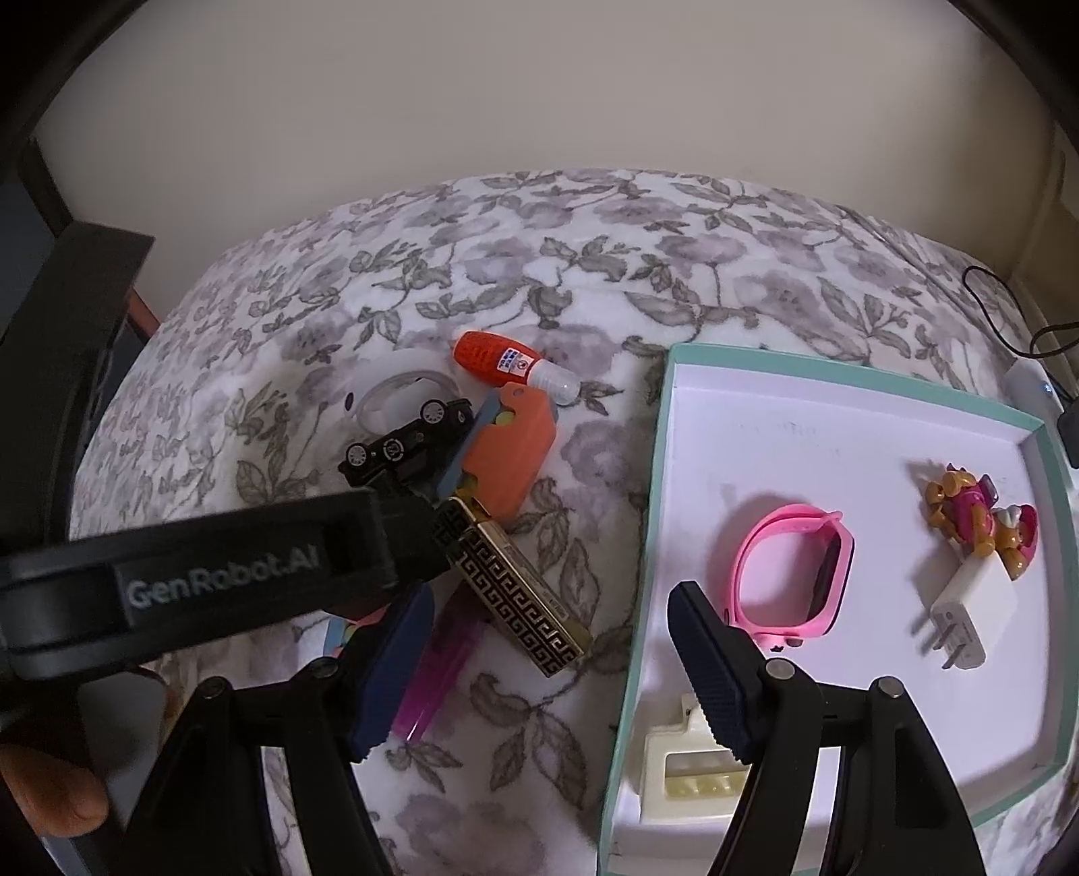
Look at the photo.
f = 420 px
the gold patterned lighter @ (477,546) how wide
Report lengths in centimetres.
approximately 2.4 centimetres
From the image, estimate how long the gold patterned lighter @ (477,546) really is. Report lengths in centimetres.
approximately 7.9 centimetres
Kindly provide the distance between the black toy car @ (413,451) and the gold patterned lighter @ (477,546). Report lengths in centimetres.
approximately 6.3 centimetres
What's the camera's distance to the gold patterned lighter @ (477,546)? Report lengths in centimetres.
approximately 15.5 centimetres
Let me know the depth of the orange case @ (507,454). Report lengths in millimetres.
approximately 184 millimetres
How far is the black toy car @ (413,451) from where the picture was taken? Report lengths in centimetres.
approximately 18.9 centimetres
